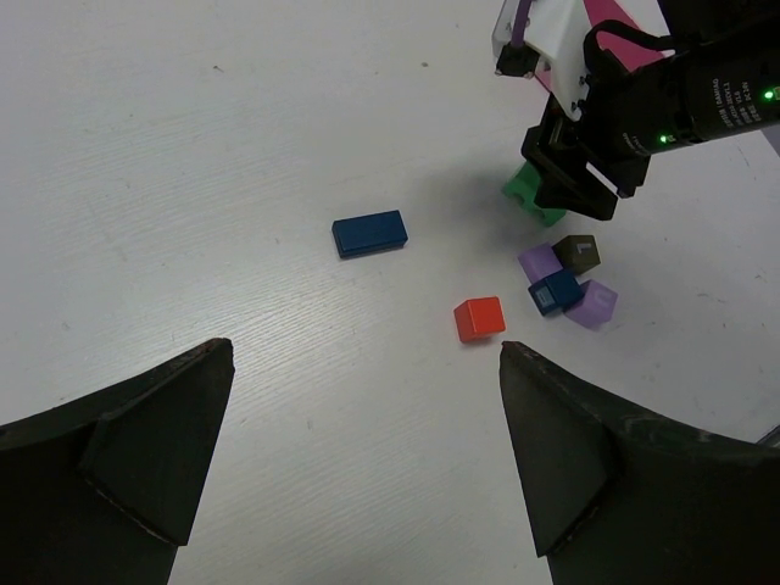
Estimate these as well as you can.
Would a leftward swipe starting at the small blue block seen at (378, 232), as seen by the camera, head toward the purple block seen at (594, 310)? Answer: no
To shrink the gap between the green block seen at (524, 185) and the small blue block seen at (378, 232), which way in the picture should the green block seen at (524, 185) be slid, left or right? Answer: left
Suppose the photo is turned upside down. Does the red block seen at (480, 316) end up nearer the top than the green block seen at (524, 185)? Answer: yes
